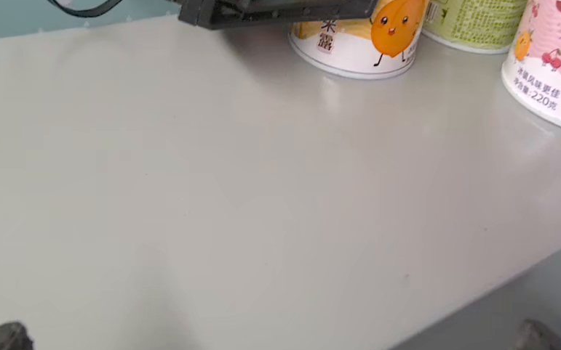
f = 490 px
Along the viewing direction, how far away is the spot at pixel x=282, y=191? 7.5 in, roughly.
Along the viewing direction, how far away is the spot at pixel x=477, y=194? 8.0 in, roughly.
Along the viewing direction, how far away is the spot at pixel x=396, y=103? 9.6 in, roughly.
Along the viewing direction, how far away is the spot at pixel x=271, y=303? 6.2 in, roughly.
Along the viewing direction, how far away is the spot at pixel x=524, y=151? 8.9 in, roughly.
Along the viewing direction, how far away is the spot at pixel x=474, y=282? 6.8 in, roughly.
